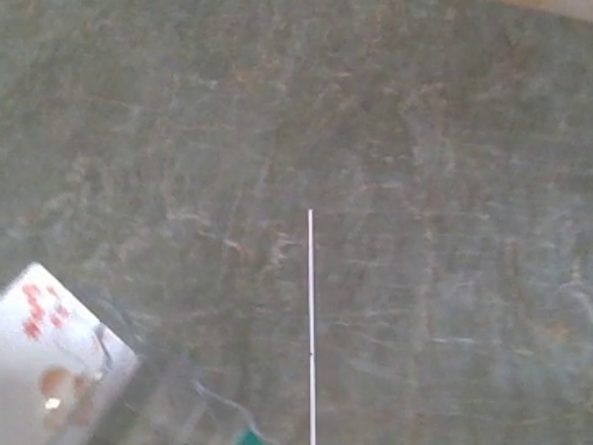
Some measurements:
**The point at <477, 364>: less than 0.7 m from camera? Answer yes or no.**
Yes

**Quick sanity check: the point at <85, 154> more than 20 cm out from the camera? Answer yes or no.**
Yes

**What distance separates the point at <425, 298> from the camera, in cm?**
About 35.8 cm.

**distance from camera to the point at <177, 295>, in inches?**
That's 14.3 in.

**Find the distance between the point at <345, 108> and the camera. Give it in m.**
Its depth is about 0.483 m.

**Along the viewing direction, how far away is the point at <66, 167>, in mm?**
443 mm, roughly.

